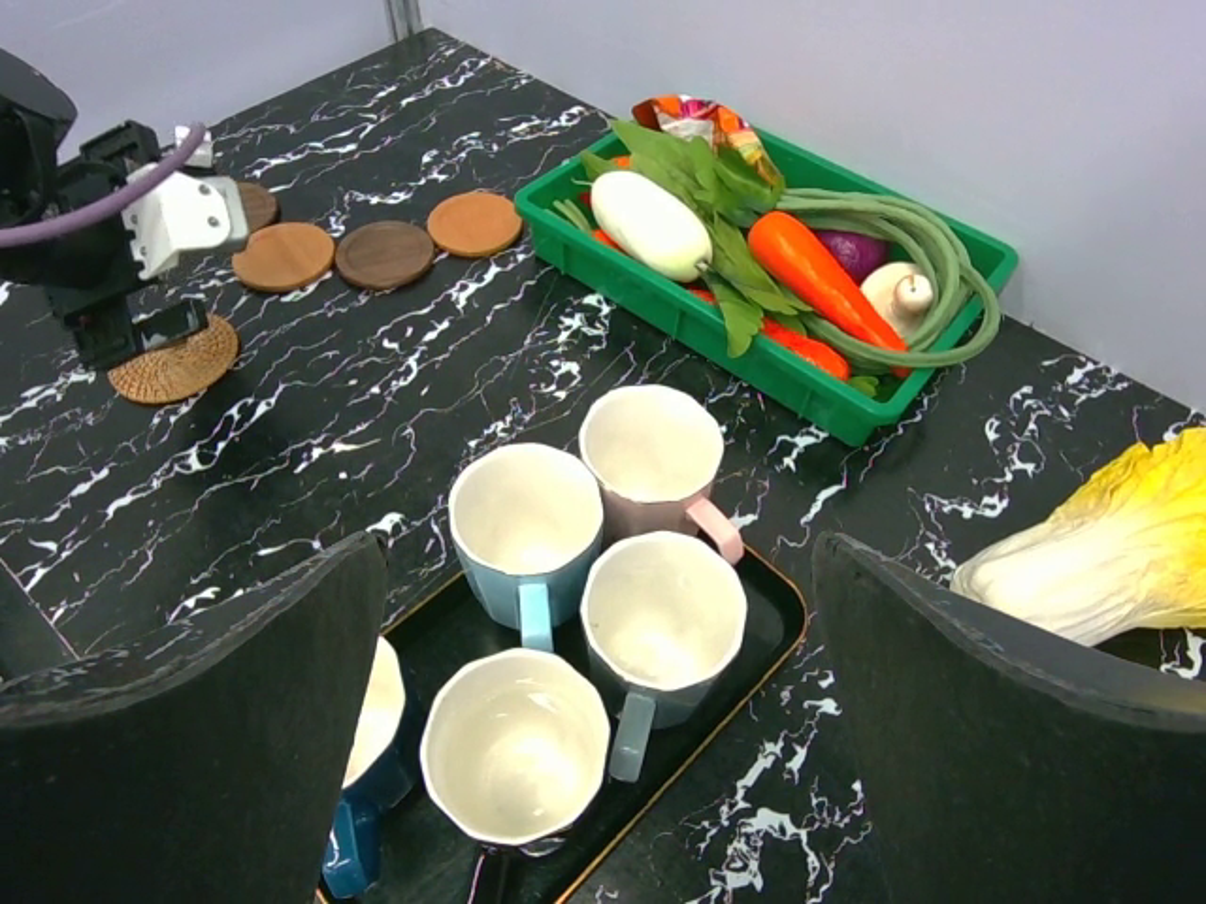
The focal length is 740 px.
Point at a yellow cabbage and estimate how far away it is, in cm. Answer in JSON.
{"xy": [1112, 565], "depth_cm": 43.4}
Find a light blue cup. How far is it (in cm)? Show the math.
Location: (524, 507)
Opposite edges: (490, 616), (551, 446)
Apparent span = sqrt((551 - 490)^2 + (616 - 446)^2) = 181 px
Actual span ≈ 10.5 cm
Depth = focal length * actual span / apparent span = 740 * 10.5 / 181 = 42.9 cm
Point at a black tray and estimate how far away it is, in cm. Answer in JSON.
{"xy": [445, 631], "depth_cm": 46.8}
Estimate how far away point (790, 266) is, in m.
0.580
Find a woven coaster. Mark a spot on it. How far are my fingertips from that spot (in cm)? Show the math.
Where the fingertips would meet: pixel (601, 556), depth ≈ 14.9 cm
Woven coaster: pixel (170, 375), depth ≈ 58.3 cm
Forward = object depth - fingertip depth = 58.3 - 14.9 = 43.4 cm
Right of the fingertips ≈ -34.9 cm
Down from the fingertips ≈ -8.7 cm
Straight-line distance = sqrt(forward^2 + right^2 + down^2) = sqrt(43.4^2 + (-34.9)^2 + (-8.7)^2) = 56.4 cm
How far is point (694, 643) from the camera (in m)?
0.393
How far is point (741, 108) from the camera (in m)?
0.720
